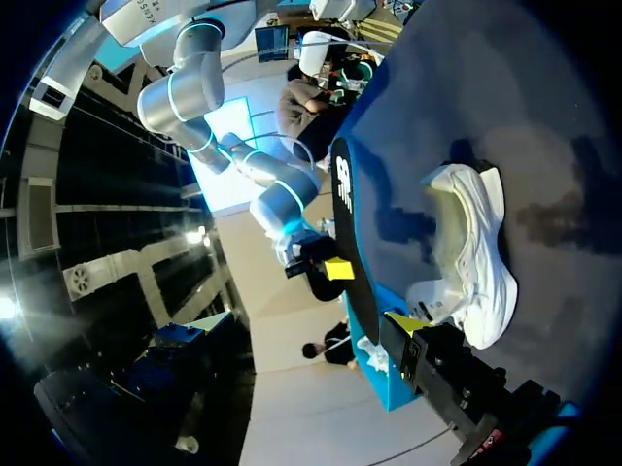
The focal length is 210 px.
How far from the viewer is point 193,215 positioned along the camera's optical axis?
5.78m

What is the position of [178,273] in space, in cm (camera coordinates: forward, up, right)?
(458.3, -93.8, -345.4)

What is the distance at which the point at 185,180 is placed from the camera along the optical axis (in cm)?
547.0

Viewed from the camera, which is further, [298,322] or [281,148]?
[298,322]

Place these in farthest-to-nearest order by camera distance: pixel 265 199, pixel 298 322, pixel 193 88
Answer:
pixel 298 322
pixel 265 199
pixel 193 88

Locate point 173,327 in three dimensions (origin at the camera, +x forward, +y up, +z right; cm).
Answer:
(7.2, -4.1, -6.1)

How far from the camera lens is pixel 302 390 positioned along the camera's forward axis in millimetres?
1783

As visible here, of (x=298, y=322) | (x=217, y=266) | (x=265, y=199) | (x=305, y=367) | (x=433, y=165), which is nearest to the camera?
(x=433, y=165)

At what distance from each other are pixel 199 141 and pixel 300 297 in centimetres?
243.8

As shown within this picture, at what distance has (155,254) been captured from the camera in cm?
386.3

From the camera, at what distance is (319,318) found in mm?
2590

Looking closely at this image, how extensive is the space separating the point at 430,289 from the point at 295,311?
8.732 feet

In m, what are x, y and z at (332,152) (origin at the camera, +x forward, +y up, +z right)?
(0.219, 0.096, 0.027)

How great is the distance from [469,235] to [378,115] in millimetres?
428

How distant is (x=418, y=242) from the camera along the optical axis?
0.45 metres

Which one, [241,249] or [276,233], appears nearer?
[276,233]

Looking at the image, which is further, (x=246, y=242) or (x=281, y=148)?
(x=246, y=242)

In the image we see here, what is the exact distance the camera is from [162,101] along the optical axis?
0.25 m

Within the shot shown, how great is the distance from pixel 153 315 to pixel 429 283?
5.03 metres

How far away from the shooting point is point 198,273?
549.3 centimetres

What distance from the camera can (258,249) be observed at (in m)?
2.41

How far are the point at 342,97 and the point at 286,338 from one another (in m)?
2.61

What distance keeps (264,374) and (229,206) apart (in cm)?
202.2
